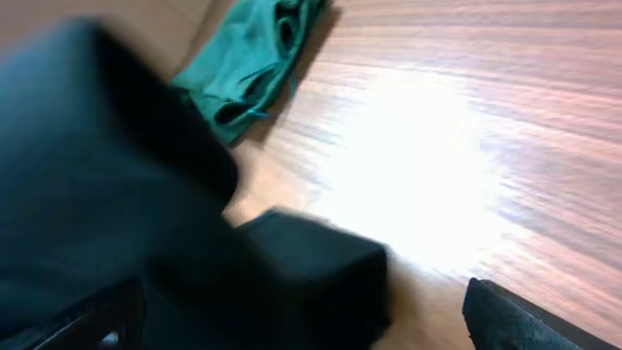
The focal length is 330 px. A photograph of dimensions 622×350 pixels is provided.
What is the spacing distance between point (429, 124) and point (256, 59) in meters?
0.283

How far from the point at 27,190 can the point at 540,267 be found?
0.812 ft

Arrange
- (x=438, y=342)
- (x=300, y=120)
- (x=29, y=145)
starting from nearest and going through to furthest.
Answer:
(x=29, y=145), (x=438, y=342), (x=300, y=120)

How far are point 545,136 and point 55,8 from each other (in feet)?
2.705

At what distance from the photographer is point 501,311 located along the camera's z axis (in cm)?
7.9

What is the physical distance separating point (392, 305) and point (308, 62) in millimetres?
305

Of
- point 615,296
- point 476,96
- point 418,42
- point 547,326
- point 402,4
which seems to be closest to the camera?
point 547,326

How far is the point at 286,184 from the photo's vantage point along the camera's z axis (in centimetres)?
37.8

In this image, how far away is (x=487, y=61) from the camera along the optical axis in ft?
0.843

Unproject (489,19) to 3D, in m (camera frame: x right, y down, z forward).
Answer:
(0.146, -0.127, 0.267)

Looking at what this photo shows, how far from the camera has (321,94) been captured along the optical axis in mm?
387

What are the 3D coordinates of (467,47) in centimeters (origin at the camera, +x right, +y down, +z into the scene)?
(13.0, -10.5, 27.4)

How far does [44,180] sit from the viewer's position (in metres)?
0.108

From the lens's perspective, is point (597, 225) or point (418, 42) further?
point (418, 42)

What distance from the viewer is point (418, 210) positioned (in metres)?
0.258

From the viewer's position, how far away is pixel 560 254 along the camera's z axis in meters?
0.189

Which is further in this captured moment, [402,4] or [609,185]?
[402,4]

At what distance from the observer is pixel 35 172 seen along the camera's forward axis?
0.107 m

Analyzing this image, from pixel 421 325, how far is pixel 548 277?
8.6 centimetres

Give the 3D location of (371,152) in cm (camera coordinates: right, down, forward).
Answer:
(5.6, -2.0, 30.8)

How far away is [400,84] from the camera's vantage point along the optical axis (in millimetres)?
310

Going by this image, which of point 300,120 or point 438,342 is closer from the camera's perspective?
point 438,342

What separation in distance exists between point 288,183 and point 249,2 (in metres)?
0.317
